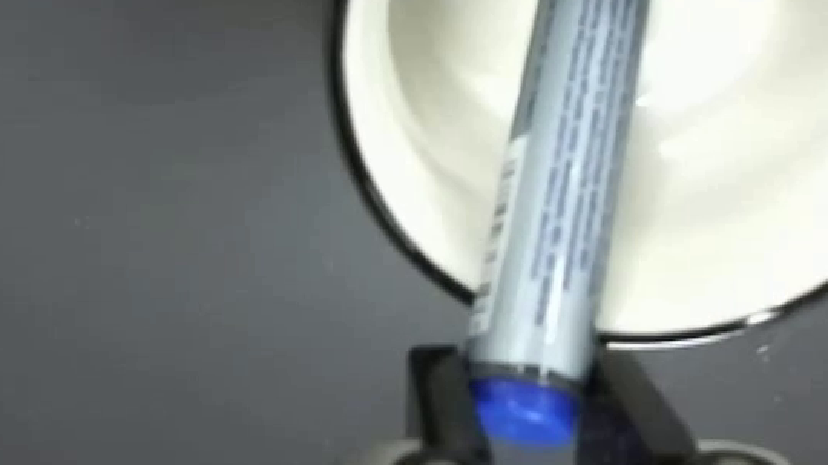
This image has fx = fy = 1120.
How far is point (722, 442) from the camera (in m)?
0.292
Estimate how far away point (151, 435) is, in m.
0.302
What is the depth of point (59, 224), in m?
0.272
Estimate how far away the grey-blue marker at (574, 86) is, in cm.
15.7
